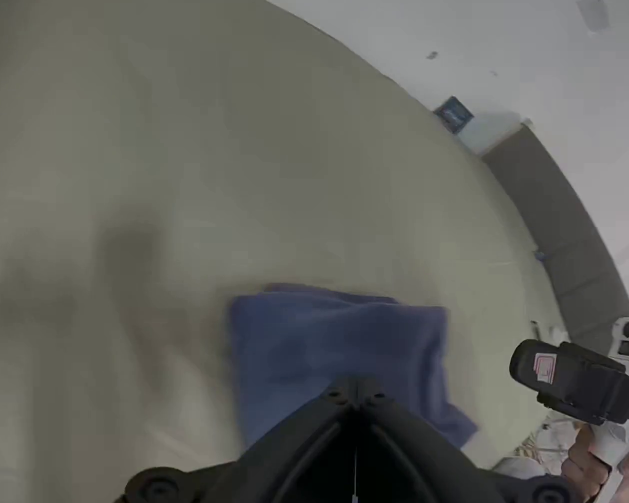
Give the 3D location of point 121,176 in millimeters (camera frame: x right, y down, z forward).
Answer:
(-165, -63, 201)

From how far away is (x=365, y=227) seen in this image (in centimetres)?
32.2

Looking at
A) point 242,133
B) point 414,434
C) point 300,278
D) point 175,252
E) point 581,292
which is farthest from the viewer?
point 581,292

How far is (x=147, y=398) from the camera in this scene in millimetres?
137

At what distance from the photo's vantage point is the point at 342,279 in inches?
10.26

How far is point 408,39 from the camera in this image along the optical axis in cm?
78.2

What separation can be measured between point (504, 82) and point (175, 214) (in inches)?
50.18

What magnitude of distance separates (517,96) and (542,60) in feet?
0.692

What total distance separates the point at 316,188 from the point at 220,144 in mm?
115

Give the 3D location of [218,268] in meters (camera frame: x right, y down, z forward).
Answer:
(-0.072, 0.012, 0.206)

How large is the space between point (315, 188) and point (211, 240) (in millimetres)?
139

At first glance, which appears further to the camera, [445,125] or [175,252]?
[445,125]

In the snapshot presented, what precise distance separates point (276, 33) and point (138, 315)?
2.389 feet

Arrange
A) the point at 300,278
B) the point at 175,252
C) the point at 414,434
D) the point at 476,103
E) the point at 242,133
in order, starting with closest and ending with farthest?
the point at 414,434, the point at 175,252, the point at 300,278, the point at 242,133, the point at 476,103

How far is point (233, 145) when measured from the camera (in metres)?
0.281

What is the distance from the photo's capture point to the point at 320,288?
24.2 cm

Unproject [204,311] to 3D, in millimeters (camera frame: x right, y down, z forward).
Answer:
(-76, 40, 185)

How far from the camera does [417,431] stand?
0.064 m

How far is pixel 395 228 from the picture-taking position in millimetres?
356

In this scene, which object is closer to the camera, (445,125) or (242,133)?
(242,133)

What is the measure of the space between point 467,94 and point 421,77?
221 mm

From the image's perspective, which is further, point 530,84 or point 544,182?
point 544,182

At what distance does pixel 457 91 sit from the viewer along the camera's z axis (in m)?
0.926
